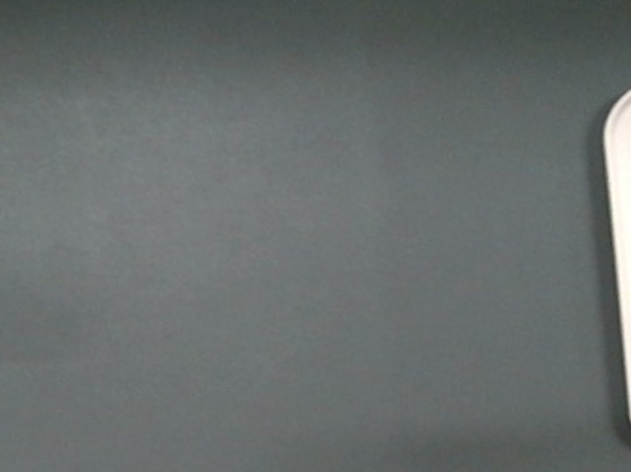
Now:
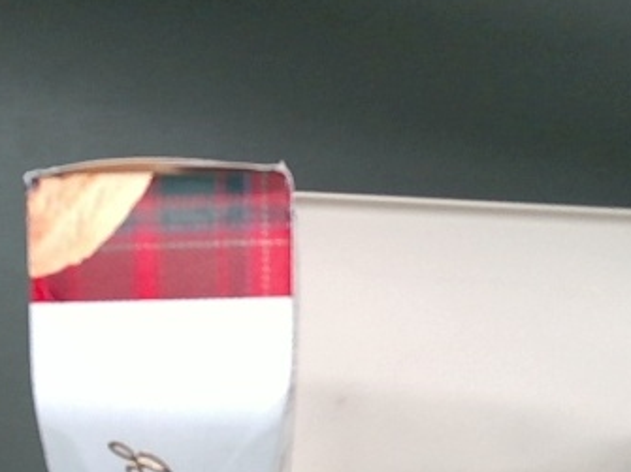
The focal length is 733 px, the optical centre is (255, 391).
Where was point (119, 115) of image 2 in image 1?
[472, 51]
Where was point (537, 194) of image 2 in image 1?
out of view
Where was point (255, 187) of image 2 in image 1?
moved
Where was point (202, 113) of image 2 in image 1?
[546, 32]
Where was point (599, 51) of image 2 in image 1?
out of view
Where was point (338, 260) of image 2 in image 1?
out of view
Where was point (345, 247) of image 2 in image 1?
out of view
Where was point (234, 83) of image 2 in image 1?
out of view
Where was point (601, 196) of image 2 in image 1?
out of view
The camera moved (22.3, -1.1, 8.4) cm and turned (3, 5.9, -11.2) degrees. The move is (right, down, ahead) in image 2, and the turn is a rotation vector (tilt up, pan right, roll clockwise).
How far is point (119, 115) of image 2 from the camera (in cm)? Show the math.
Match in image 1: (472, 51)
Lens distortion: small
Corrected for the turn = (472, 51) rotated by (-3, -5.9, 11.2) degrees = (444, 144)
Shift in x = 444 - 119 = 325 px
Pixels from centre = 444 - 255 = 189 px
Depth = (focal length · move right - pixels from centre · move ahead) / shift = (733 · 22.3 - 189 · 8.4) / 325 = (16345.9 - 1587.6) / 325 = 14758.3 / 325 = 45.4 cm
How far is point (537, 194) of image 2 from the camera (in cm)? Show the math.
Match in image 1: out of view, so can't triangulate
Depth ≈ 45.8 cm
